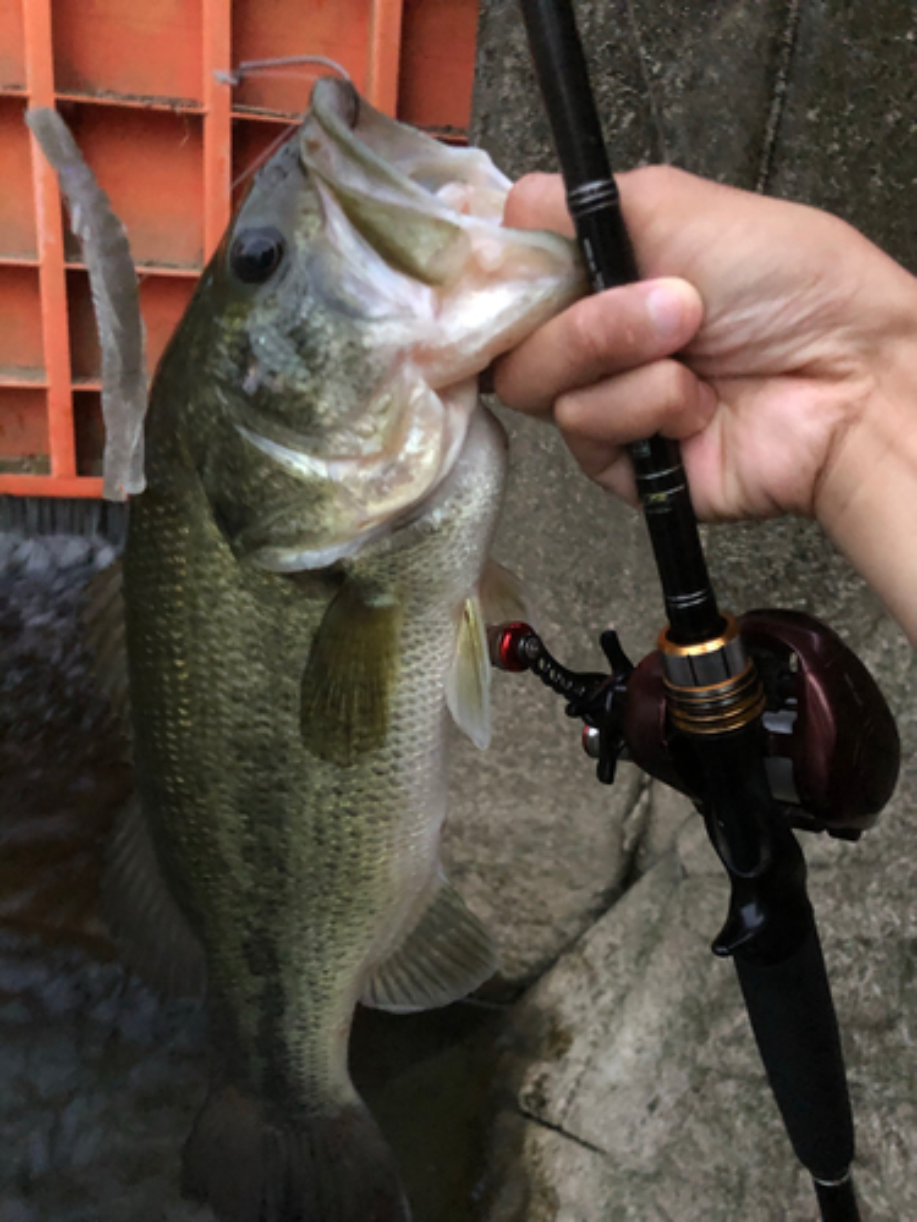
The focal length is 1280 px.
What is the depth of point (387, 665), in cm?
36.7
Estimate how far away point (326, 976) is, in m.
0.43
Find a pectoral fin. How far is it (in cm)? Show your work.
Location: (350, 678)
Edges: (336, 763), (360, 592)
Size in the image = sqrt((360 - 336)^2 + (763 - 592)^2) = 173 px
Real size: about 4.9 cm
Distance = focal length * real size / size in the image = 1280 * 4.9 / 173 = 36.3 cm
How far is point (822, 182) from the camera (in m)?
0.49
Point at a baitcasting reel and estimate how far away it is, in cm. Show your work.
Location: (798, 714)
Edges: (495, 656), (896, 749)
Size in the image = sqrt((896 - 495)^2 + (749 - 656)^2) = 412 px
Real size: about 10.8 cm
Distance = focal length * real size / size in the image = 1280 * 10.8 / 412 = 33.6 cm
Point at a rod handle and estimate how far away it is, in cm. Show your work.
Location: (803, 1054)
Edges: (808, 917), (852, 1215)
Size in the image = sqrt((852 - 808)^2 + (1215 - 917)^2) = 301 px
Real size: about 8.4 cm
Distance = focal length * real size / size in the image = 1280 * 8.4 / 301 = 35.7 cm
